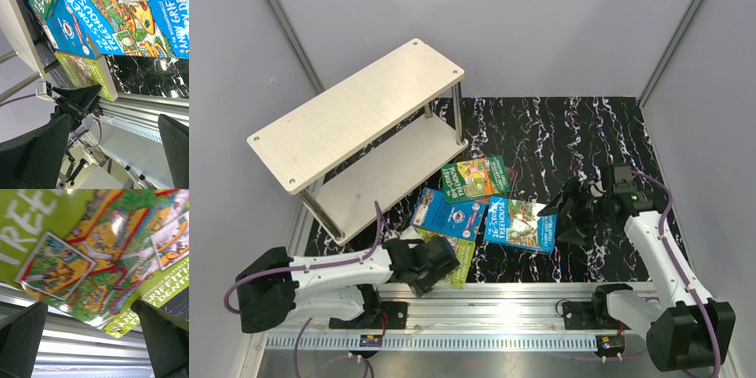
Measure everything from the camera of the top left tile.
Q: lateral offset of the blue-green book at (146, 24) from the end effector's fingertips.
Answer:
right by 4.1 centimeters
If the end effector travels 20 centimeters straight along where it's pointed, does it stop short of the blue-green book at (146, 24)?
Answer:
no
